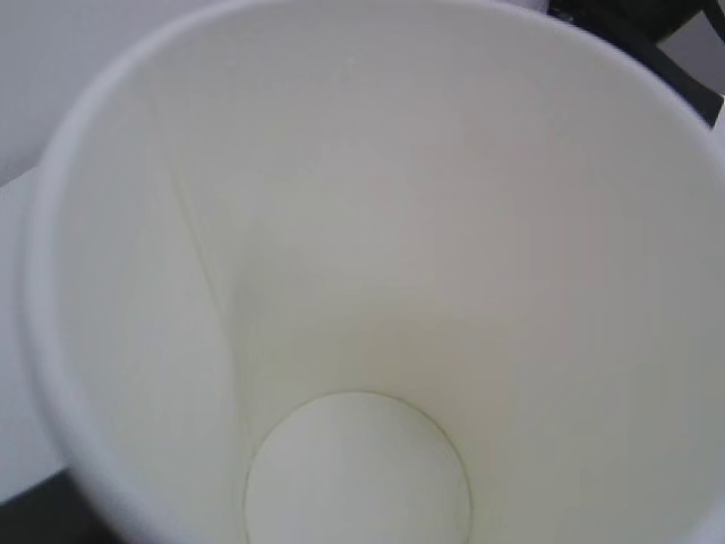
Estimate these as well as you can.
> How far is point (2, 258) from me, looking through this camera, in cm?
~37.5 cm
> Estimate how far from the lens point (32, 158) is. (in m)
~0.474 m
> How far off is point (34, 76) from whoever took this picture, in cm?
~44.3 cm
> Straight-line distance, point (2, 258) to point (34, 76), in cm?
~15.9 cm
